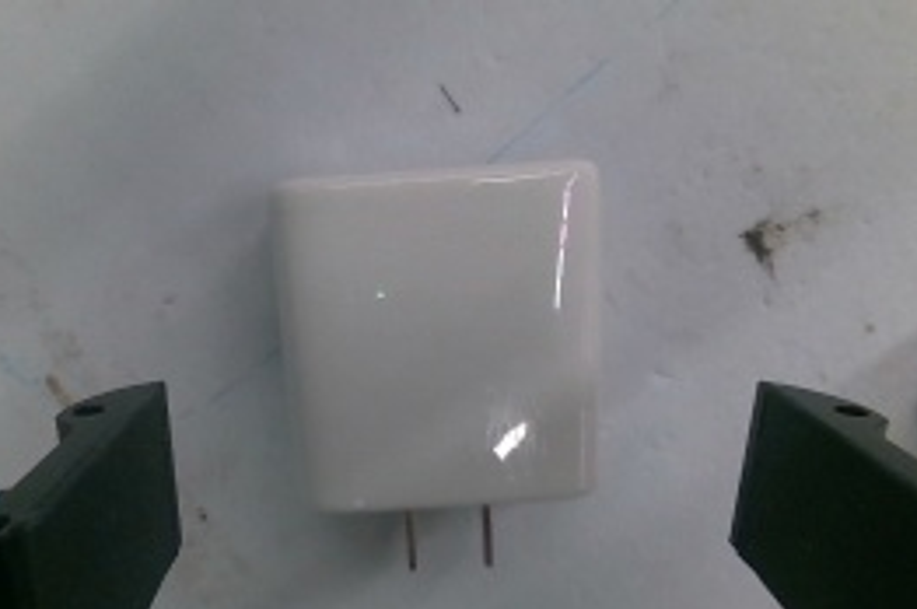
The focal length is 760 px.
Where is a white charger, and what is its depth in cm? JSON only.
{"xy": [435, 264], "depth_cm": 11.3}
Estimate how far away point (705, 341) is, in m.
0.130
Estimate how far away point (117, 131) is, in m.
0.123
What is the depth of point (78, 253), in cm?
12.8
